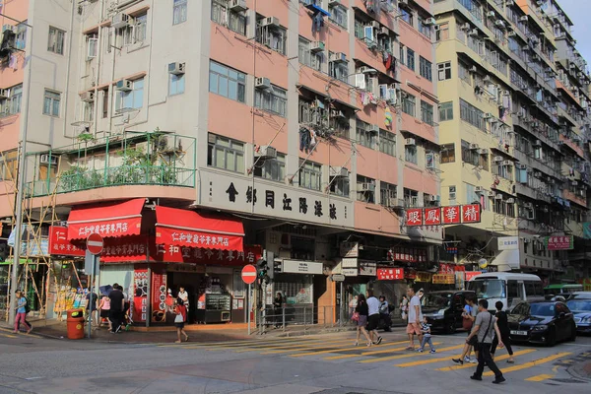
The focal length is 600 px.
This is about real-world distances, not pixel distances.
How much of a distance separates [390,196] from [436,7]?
17.1 meters

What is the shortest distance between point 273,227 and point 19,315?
431 inches

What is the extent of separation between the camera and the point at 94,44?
2738cm

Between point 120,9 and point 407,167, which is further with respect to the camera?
point 407,167

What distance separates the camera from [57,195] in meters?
23.4

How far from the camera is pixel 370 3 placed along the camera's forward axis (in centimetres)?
3316

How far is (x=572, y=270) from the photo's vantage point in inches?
2623

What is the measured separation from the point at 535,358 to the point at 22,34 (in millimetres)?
24297

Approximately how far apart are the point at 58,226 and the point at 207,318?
700 centimetres

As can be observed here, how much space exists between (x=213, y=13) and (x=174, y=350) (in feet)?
45.0

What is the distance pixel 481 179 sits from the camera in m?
42.7

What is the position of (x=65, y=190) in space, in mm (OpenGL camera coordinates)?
(-8907, 248, -23297)

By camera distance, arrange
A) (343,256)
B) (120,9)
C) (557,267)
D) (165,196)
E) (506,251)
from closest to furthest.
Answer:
(165,196)
(120,9)
(343,256)
(506,251)
(557,267)

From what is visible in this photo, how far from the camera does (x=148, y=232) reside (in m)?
22.2

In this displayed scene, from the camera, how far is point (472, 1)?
1791 inches

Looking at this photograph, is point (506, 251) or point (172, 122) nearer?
point (172, 122)

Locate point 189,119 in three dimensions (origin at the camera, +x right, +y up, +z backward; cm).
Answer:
(-394, 288, -2241)

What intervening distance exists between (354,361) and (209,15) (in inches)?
595

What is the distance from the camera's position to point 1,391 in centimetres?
884

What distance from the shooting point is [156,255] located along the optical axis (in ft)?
72.2

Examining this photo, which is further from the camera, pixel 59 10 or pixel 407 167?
pixel 407 167

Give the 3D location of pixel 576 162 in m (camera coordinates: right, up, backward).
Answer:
(31.96, 3.97, -68.38)

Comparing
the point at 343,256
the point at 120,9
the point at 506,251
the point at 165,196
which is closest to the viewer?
the point at 165,196
